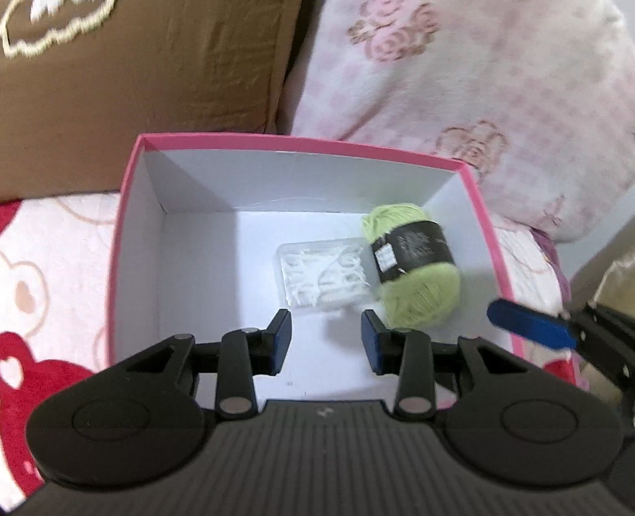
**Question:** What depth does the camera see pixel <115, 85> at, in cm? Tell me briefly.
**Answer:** Looking through the camera, pixel <115, 85> is about 16.6 cm away.

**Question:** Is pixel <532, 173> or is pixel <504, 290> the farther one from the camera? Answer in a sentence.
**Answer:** Between pixel <532, 173> and pixel <504, 290>, the object deeper in the scene is pixel <532, 173>.

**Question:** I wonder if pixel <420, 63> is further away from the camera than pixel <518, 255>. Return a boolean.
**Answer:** False

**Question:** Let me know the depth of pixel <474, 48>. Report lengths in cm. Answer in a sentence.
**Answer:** From where the picture was taken, pixel <474, 48> is about 19.1 cm away.

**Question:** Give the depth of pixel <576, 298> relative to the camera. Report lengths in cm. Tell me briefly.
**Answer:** Pixel <576, 298> has a depth from the camera of 57.4 cm.

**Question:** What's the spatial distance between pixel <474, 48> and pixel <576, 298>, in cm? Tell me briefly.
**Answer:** Going straight from pixel <474, 48> to pixel <576, 298> covers 71.8 cm.

